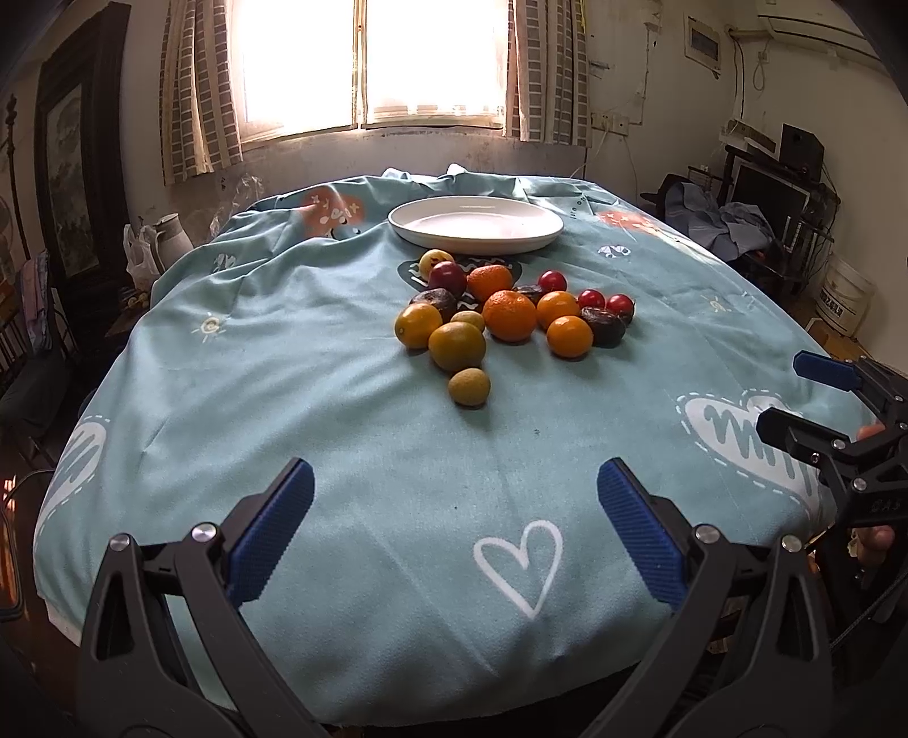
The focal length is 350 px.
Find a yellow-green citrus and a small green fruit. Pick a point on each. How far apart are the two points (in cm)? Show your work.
Yellow-green citrus: pixel (457, 346), depth ≈ 24.9 cm
Small green fruit: pixel (469, 388), depth ≈ 23.0 cm
Difference in the image plane ≈ 2.9 cm
Depth difference = 24.9 - 23.0 = 1.9 cm
Total distance = sqrt(difference in the image plane^2 + depth difference^2) = sqrt(2.9^2 + 1.9^2) = 3.5 cm
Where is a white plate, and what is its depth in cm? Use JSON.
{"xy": [475, 225], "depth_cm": 52.3}
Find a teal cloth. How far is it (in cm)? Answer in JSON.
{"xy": [340, 431], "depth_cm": 21.6}
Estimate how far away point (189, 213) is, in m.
1.053
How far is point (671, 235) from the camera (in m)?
0.565
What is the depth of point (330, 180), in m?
1.148
